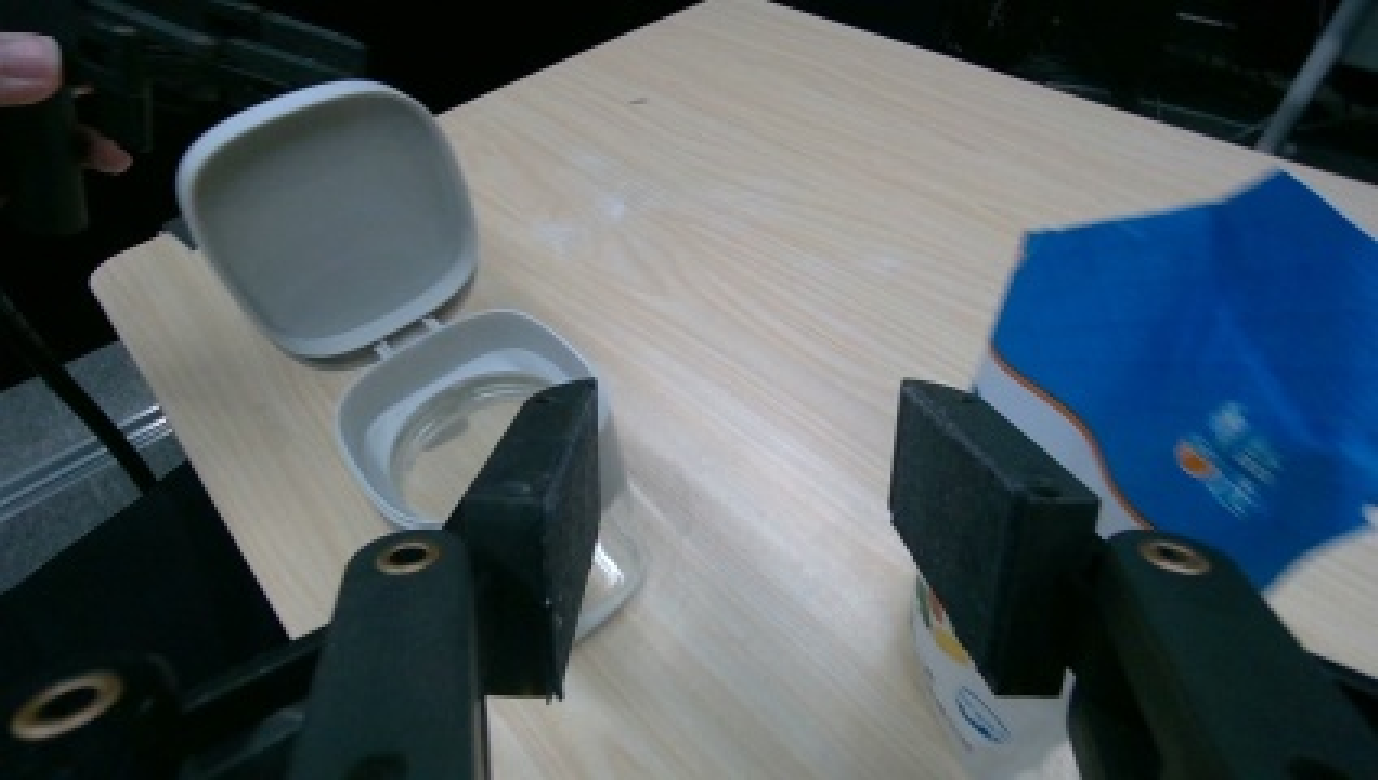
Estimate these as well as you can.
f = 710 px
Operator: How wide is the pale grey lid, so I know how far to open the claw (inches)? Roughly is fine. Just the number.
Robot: 3
